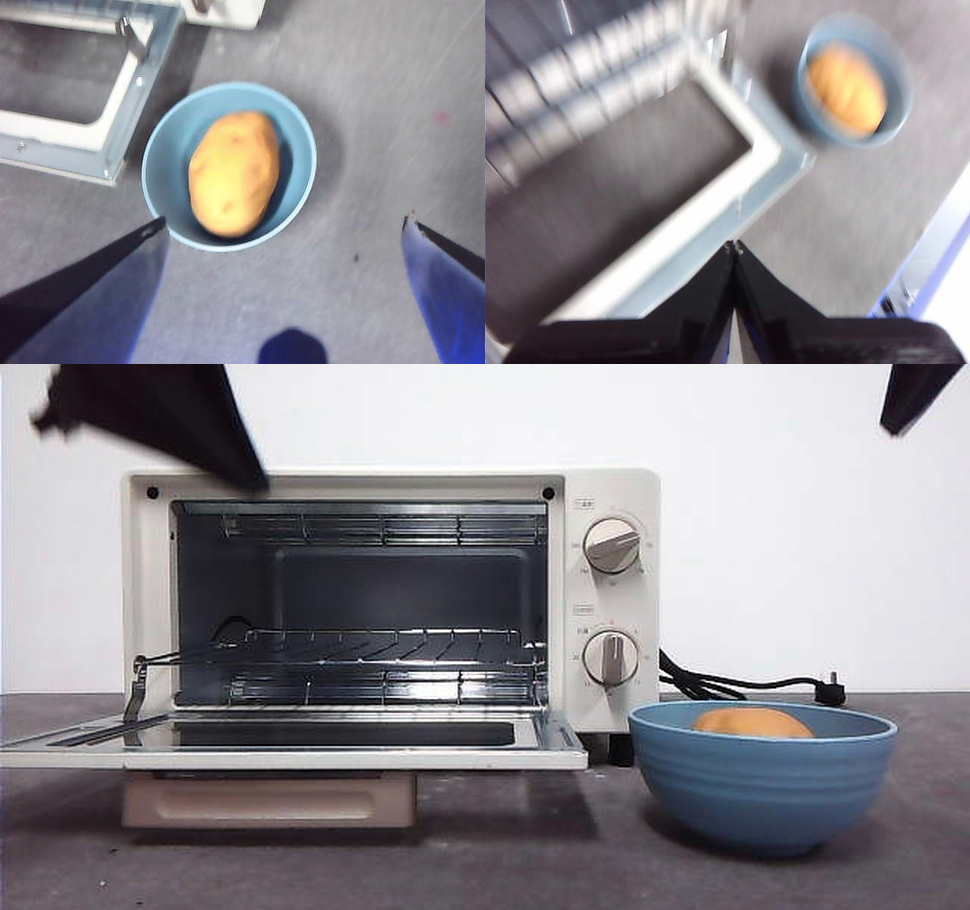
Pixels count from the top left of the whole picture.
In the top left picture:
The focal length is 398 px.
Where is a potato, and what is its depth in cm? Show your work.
Pixel: (235, 171)
Edges: (233, 112), (233, 236)
Size in the image = 236 − 112 = 124 px
Actual size ≈ 8.9 cm
Distance = focal length × actual size ÷ size in the image = 398 × 8.9 ÷ 124 = 28.6 cm
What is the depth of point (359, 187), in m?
0.313
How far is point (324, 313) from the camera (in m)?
0.284
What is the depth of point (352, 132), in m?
0.330
